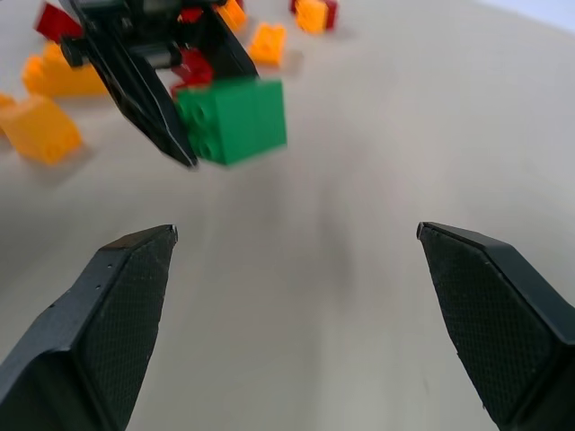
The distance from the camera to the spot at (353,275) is 19.7 cm.
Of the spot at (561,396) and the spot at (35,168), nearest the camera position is the spot at (561,396).
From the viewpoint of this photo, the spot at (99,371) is 6.2 cm away.
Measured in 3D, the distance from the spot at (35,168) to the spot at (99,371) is 23.3 cm.
